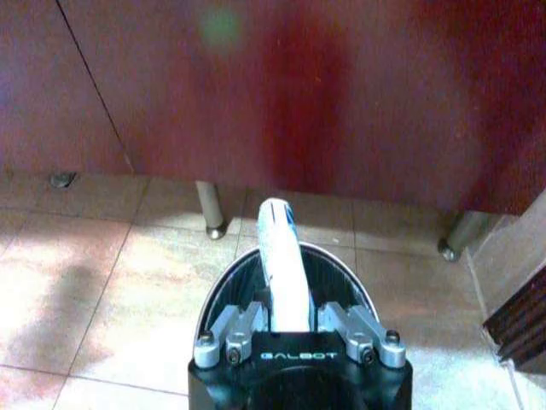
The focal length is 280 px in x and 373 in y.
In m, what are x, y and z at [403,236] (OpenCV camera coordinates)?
(0.340, 0.049, 0.730)

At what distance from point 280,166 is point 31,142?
49.8cm

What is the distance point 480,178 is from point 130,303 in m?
0.751

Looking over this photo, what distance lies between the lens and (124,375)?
57.2 cm

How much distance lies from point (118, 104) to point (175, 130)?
0.322 ft

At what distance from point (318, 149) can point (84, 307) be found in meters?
0.601

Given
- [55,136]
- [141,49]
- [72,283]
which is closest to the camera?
[141,49]

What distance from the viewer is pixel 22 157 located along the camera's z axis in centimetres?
57.9

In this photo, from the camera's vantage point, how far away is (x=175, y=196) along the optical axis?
816 millimetres

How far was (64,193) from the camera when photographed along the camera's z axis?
83.3cm

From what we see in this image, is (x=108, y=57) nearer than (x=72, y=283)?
Yes

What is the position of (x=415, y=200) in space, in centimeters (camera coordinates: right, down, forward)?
(26.9, -1.6, 52.9)

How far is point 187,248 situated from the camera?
72.8 cm

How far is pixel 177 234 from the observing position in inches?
29.52

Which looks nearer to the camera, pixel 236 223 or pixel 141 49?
pixel 141 49

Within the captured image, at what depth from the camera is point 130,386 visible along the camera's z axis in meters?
0.560

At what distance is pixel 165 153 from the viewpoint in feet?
1.742

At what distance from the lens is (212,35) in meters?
0.390

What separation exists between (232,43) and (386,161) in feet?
0.962

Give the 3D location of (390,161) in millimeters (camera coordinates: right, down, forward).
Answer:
(201, -66, 482)

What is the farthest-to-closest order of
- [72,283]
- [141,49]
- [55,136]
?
[72,283] → [55,136] → [141,49]

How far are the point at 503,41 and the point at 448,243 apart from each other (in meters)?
0.415

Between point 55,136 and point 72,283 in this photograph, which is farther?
point 72,283
